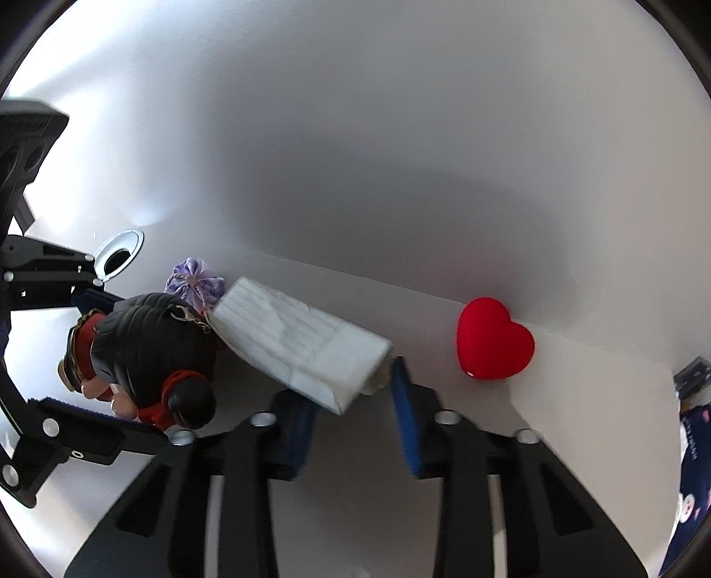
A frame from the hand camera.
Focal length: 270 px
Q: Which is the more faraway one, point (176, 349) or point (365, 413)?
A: point (365, 413)
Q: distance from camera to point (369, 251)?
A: about 0.165 m
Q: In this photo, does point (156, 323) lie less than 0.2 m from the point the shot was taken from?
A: yes
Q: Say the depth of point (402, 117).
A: about 0.108 m
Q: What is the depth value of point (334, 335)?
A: about 0.108 m
